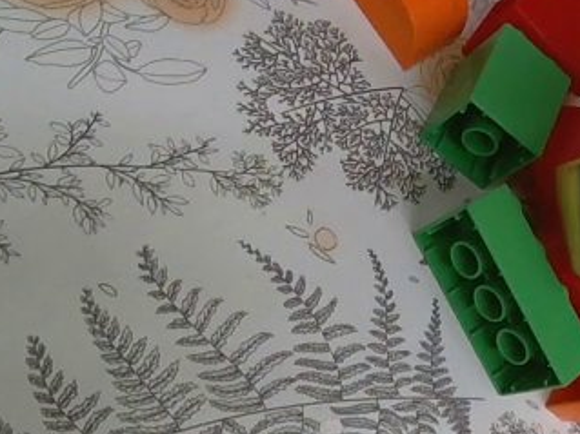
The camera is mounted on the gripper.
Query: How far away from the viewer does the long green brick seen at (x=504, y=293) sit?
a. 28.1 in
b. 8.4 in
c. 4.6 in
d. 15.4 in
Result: b
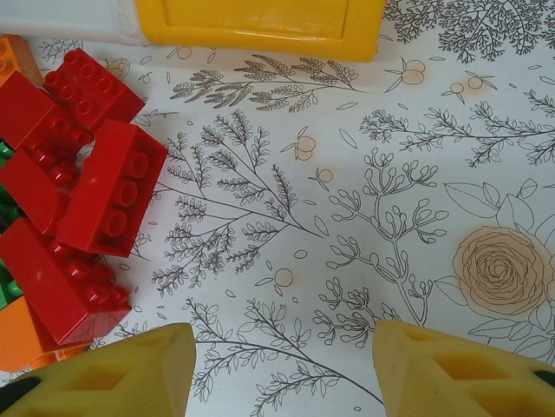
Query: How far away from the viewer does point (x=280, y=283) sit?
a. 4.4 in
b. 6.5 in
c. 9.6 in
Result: b
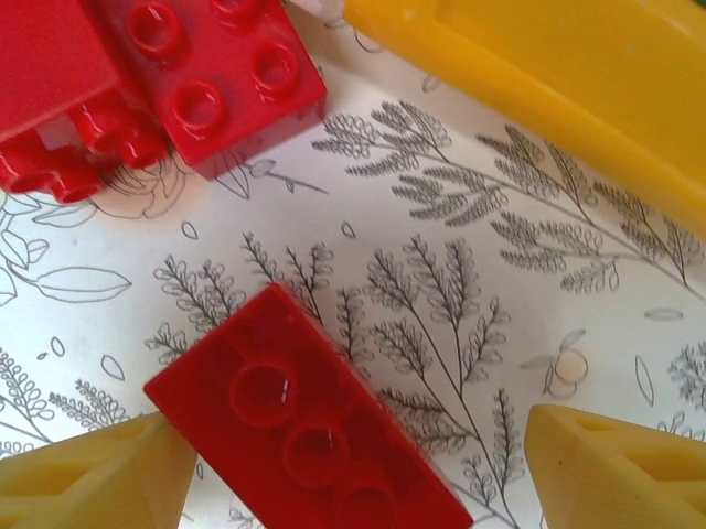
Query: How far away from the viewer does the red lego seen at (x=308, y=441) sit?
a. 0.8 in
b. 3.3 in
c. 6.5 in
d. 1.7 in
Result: b
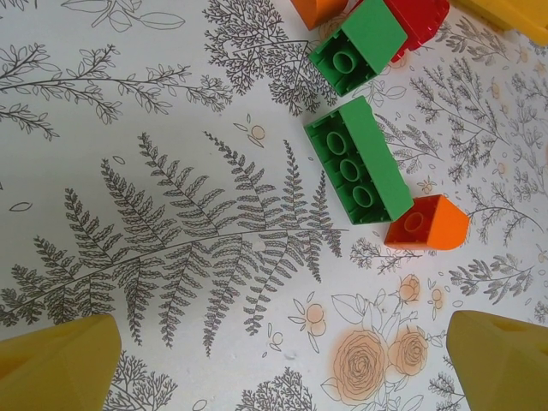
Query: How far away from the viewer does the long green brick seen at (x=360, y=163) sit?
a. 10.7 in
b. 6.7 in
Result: b
